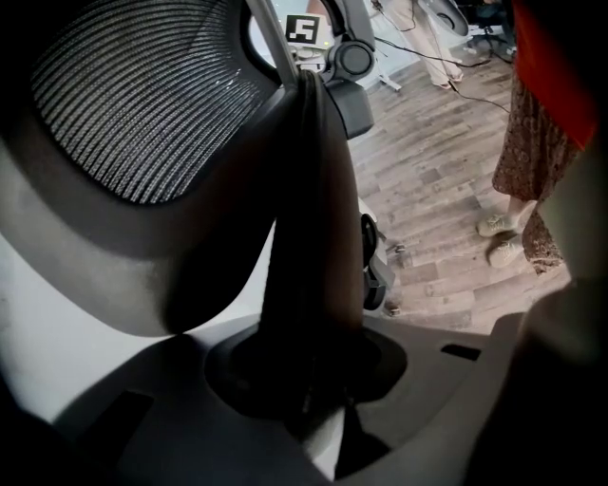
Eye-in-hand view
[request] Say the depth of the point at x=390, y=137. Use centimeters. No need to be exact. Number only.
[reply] 99
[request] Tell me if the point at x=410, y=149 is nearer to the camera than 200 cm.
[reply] Yes.
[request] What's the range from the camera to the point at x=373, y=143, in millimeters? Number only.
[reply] 1114
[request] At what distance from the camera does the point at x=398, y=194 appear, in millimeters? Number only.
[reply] 886
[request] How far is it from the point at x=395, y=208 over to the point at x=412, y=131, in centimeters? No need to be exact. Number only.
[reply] 74
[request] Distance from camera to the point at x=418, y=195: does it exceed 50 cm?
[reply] Yes.
